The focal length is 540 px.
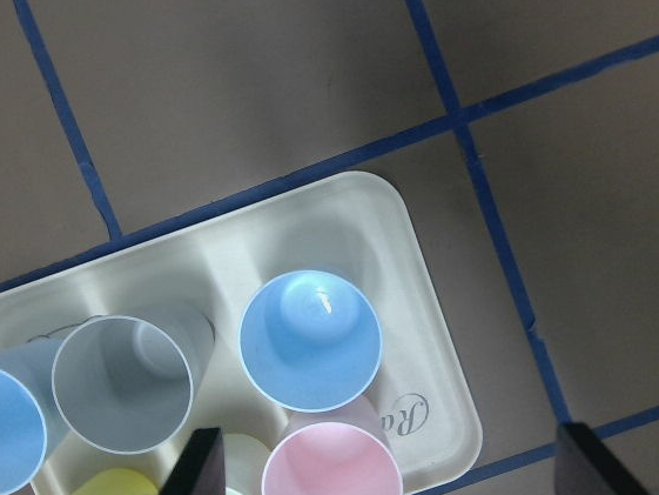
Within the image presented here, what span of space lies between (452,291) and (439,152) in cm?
9.4

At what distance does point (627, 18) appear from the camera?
344mm

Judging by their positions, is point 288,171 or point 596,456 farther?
point 288,171

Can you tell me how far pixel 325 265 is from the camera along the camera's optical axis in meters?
0.368

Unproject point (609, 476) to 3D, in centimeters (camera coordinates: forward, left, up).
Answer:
(11.6, -6.0, -5.0)

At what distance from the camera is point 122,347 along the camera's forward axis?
35.9cm

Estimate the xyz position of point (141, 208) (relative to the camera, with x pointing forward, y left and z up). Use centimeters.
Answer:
(37.1, 12.7, 2.6)

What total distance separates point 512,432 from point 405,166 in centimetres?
20.0

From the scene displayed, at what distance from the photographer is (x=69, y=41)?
359mm

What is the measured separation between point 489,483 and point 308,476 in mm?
136

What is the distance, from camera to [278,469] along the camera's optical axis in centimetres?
31.5

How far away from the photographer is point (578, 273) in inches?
14.38

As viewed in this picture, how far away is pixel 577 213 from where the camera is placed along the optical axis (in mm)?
360

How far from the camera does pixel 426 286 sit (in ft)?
1.201

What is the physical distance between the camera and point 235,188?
1.203 feet

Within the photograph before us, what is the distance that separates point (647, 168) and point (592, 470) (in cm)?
29.6

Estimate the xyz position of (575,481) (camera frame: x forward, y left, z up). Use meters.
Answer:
(0.132, -0.060, -0.057)

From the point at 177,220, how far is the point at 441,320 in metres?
0.189

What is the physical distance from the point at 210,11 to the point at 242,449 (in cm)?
28.6

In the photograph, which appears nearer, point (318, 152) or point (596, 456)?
point (596, 456)

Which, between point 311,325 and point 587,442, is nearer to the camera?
point 587,442
